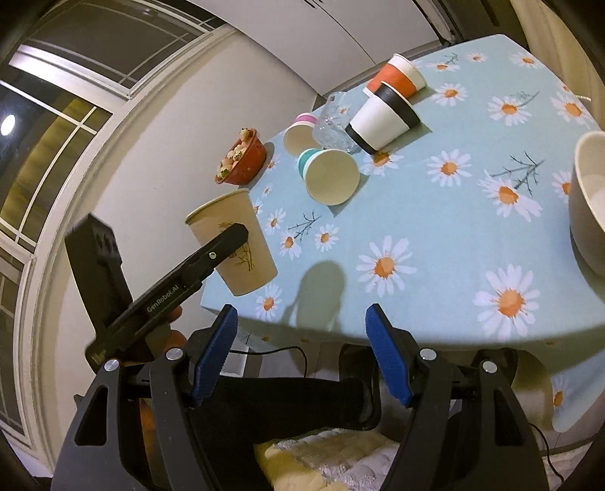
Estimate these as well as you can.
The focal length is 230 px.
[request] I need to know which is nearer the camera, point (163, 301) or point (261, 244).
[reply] point (163, 301)
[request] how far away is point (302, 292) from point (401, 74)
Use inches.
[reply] around 13.7 inches
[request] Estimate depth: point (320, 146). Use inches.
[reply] around 15.6 inches
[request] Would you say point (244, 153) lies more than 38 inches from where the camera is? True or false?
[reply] false
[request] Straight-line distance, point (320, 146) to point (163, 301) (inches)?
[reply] around 14.7 inches
